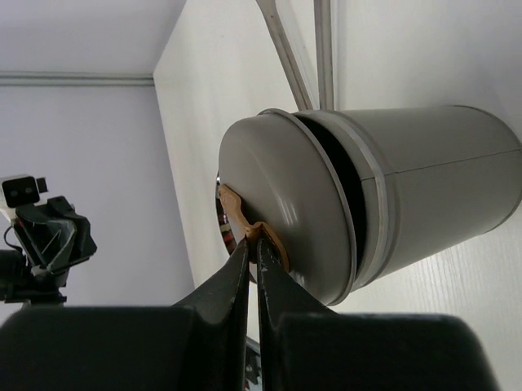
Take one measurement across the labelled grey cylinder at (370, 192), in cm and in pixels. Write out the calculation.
Real size ≈ 8.9 cm
Edges: (369, 110), (373, 279)
Apparent size = √((373 - 369)² + (279 - 110)²) = 169 px
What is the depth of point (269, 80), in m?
0.441
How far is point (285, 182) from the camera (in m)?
0.128
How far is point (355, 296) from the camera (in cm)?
36.9
